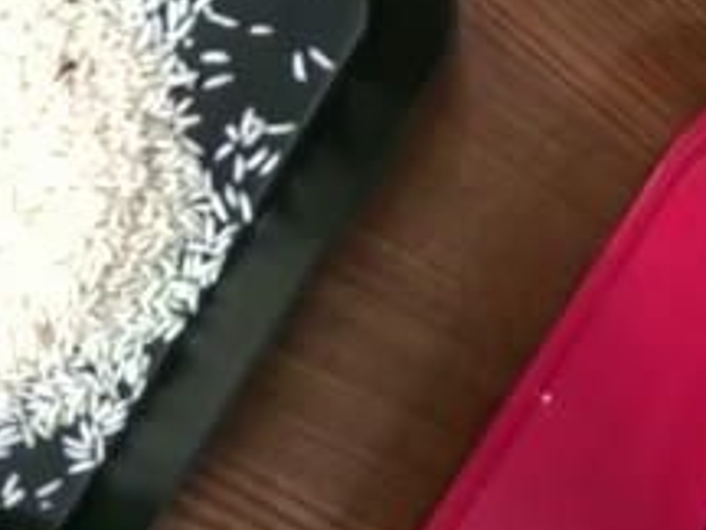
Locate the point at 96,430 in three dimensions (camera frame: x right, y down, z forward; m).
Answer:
(-0.058, 0.038, 0.252)

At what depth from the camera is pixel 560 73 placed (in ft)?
0.83

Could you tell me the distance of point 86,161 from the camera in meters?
0.24

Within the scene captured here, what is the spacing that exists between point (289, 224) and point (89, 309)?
0.05 metres

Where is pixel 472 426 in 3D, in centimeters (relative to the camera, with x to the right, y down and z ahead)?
(3.1, 4.2, 27.1)

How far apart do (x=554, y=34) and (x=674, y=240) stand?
61 mm

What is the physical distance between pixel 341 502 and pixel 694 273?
4.26 inches

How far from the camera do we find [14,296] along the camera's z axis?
24.2 cm

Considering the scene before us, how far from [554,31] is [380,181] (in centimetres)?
5.5

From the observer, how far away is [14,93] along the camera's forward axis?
232 mm

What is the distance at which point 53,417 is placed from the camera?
25.0 cm

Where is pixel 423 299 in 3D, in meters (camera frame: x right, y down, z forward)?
(0.018, 0.009, 0.261)

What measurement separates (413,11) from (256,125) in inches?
1.70

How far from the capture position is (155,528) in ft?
0.86

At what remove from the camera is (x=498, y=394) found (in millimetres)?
270

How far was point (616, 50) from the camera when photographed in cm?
25.5

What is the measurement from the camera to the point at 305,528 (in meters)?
0.27
